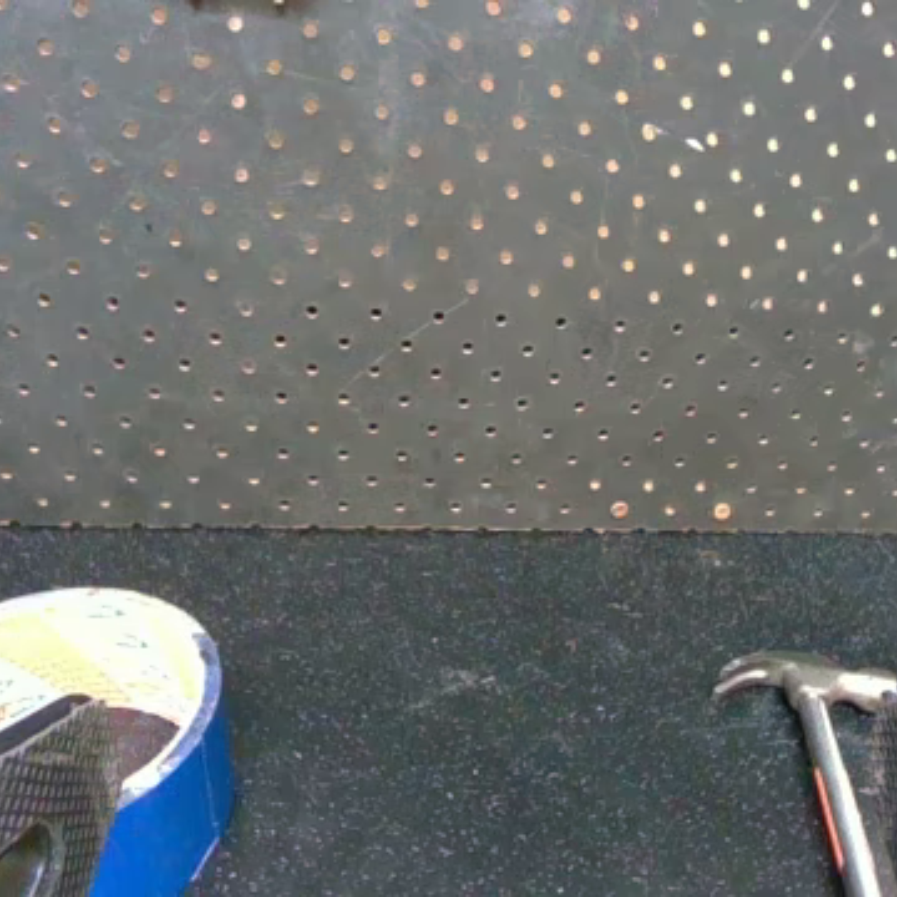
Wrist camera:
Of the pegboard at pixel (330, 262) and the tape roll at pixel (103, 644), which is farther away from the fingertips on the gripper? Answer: pegboard
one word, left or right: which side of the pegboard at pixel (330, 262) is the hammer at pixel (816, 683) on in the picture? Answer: right
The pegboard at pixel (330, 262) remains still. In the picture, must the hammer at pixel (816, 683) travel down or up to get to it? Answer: up
